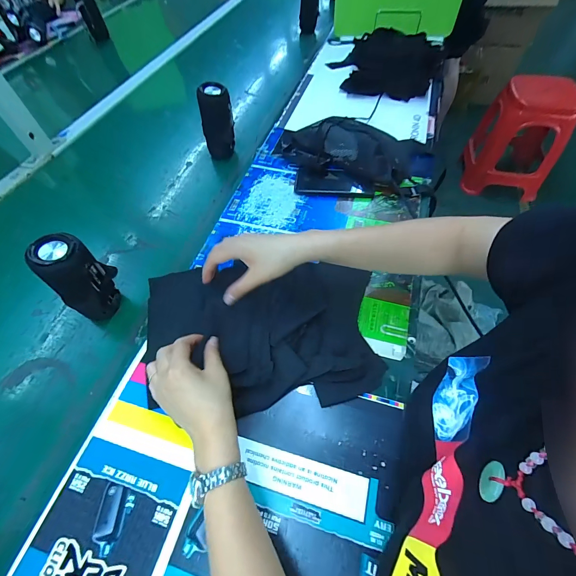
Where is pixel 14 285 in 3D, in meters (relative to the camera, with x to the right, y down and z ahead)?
(-0.479, -0.005, 0.538)

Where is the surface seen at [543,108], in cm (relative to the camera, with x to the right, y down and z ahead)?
(104.2, -73.1, 124.8)

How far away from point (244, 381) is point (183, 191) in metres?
0.45

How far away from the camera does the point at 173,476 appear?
0.36 m

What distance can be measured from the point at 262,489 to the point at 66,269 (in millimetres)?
360

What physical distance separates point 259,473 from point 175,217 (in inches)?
19.06

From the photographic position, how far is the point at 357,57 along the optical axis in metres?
0.86

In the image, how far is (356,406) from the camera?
0.40 m

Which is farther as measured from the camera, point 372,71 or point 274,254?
point 372,71

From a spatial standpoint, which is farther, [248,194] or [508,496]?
[248,194]

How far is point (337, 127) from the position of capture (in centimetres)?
64.4

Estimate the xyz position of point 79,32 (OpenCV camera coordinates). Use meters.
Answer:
(-0.694, -0.852, 1.021)

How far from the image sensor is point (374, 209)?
598mm

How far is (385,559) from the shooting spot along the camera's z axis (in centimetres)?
21.6

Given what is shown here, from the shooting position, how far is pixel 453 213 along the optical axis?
153.7cm

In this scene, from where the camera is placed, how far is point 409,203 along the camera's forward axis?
23.41 inches

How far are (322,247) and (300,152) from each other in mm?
379

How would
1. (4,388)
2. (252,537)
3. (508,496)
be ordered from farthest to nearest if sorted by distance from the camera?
(4,388), (252,537), (508,496)

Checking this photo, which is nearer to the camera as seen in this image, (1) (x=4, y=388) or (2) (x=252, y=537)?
(2) (x=252, y=537)

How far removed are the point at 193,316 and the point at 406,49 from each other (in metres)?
0.84

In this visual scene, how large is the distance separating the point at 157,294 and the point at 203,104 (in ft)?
1.30

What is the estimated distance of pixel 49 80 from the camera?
107.5 centimetres

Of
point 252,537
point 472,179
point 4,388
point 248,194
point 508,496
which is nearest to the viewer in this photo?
point 508,496
